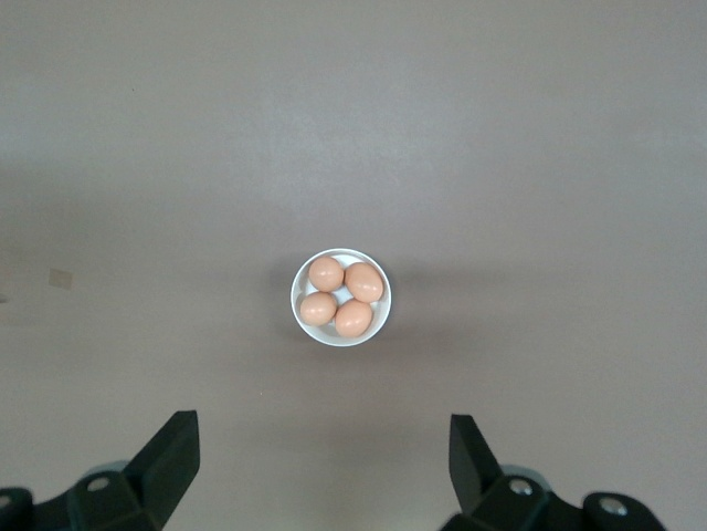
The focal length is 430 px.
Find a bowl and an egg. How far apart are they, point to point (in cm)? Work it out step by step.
Bowl: at (325, 334), depth: about 52.4 cm
Egg: at (365, 282), depth: about 50.5 cm
Gap in the image plane: about 8.0 cm
Depth gap = 52.4 - 50.5 = 1.9 cm
Total distance = sqrt(gap in the image plane^2 + depth gap^2) = sqrt(8.0^2 + 1.9^2) = 8.2 cm
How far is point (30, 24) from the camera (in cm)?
50.9
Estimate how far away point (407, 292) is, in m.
0.55
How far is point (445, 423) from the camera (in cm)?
58.1
